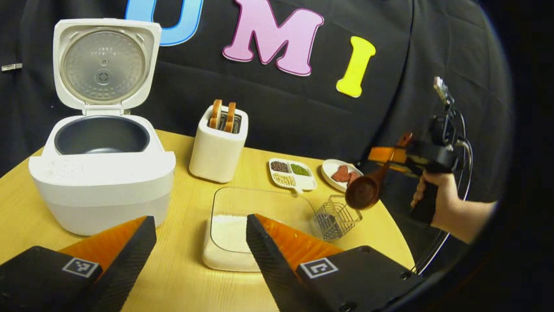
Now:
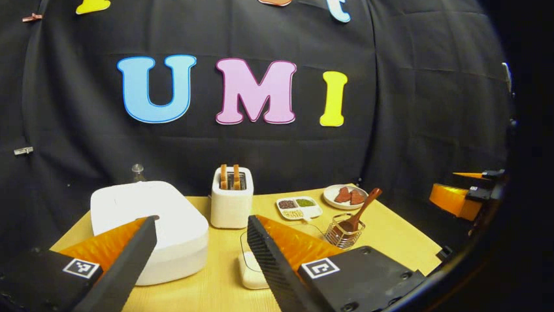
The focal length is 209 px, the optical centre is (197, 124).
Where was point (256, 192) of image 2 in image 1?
[248, 143]
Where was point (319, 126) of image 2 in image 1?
[334, 90]
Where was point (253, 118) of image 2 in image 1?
[265, 60]
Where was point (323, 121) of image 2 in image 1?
[339, 86]
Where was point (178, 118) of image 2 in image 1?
[180, 43]
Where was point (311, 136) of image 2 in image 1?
[323, 98]
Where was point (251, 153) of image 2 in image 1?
[254, 99]
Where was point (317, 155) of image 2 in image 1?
[324, 121]
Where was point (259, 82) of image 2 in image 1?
[279, 24]
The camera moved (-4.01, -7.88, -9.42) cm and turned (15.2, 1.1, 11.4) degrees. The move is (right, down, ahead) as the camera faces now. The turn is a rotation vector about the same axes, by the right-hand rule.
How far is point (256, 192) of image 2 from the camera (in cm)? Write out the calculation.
Match in image 1: (248, 143)
Lens distortion: too large to triangulate
Depth ≈ 88.1 cm
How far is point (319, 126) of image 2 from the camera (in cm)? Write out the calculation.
Match in image 1: (334, 90)
Lens distortion: too large to triangulate
Depth ≈ 85.1 cm
